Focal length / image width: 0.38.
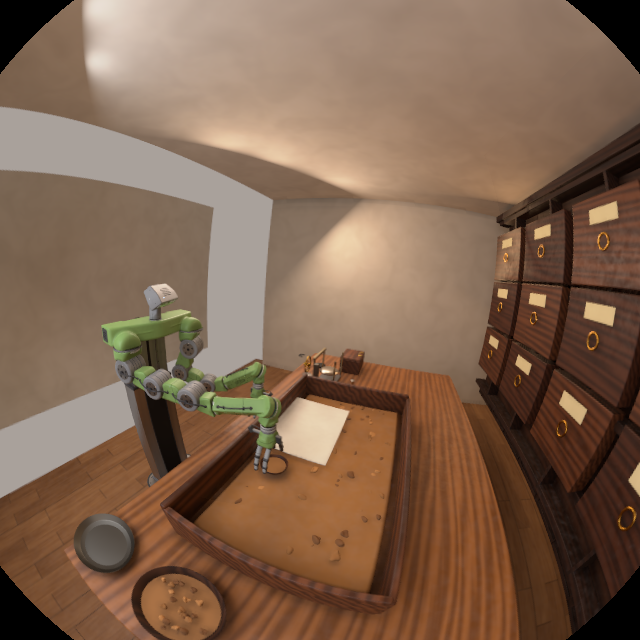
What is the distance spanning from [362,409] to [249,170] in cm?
256.4

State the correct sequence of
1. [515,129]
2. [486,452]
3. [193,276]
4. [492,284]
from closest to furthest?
1. [515,129]
2. [486,452]
3. [492,284]
4. [193,276]

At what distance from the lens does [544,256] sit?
123.5 cm

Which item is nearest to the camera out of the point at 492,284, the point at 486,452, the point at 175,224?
the point at 486,452

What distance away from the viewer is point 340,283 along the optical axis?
3362mm

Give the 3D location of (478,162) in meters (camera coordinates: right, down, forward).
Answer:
(1.284, -1.276, 1.383)

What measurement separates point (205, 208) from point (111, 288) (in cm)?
219.8

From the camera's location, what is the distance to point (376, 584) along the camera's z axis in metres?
0.403

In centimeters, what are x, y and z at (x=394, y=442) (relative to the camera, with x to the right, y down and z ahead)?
(38.8, 63.8, 111.8)

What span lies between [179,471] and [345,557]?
0.767 metres

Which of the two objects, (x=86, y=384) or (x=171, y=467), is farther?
(x=86, y=384)

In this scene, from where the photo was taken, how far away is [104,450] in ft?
4.497

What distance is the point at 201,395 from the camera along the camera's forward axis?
2.638 feet

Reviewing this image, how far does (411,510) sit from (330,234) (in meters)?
3.244

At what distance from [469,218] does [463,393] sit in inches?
97.17

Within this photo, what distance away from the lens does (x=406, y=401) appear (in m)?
1.390

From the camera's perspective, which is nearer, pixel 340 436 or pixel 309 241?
pixel 340 436

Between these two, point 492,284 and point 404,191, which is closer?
point 404,191

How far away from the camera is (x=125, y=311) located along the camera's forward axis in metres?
2.604

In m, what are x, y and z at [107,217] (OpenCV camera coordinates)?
(-2.674, -1.290, 2.036)

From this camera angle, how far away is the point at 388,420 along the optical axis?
1321 mm

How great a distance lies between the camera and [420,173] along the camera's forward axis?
1915 millimetres

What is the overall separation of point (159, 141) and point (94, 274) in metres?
1.854
